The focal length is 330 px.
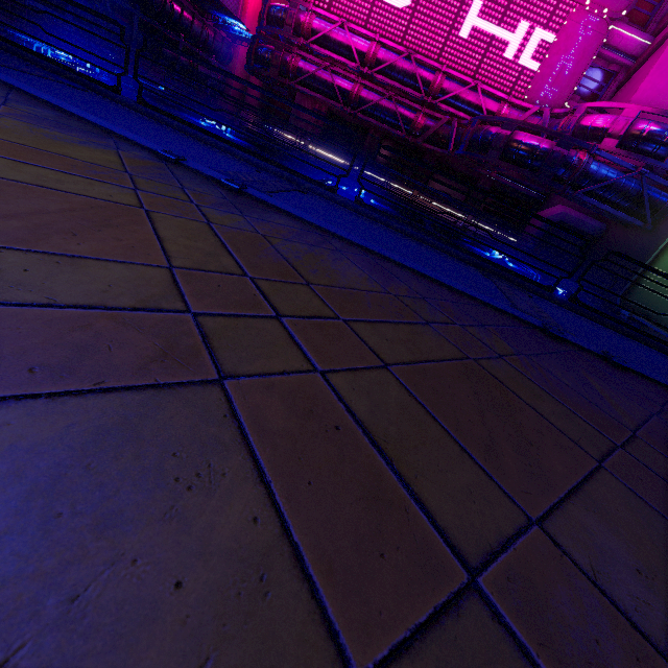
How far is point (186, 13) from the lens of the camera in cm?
2655

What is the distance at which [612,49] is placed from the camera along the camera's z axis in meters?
22.9

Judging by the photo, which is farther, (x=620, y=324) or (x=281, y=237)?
(x=620, y=324)

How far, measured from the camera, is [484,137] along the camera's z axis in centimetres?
1897

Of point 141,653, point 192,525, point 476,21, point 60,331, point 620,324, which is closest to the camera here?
point 141,653

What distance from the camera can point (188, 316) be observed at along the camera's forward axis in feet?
4.77

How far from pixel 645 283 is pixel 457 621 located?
2044 centimetres

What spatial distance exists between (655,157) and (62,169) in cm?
2479

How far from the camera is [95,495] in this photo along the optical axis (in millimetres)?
747

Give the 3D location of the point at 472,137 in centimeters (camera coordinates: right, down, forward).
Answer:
(829, -1180, 2003)

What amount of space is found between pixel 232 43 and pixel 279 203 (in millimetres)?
39971

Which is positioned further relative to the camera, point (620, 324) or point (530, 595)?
point (620, 324)

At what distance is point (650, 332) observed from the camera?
14.8 meters

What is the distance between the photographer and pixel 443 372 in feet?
6.48

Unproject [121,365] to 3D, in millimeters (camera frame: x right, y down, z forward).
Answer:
(-689, 103, 1084)

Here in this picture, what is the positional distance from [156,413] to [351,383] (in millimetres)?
796

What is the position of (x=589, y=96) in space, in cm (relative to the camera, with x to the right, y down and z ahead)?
(1890, -1758, 2473)

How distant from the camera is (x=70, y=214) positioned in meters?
1.83

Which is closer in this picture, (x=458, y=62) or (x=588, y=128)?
(x=588, y=128)

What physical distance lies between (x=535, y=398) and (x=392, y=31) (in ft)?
101

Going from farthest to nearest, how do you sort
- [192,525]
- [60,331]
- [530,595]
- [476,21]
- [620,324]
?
[476,21], [620,324], [60,331], [530,595], [192,525]

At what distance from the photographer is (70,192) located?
2.07 meters

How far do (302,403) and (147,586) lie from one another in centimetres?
70
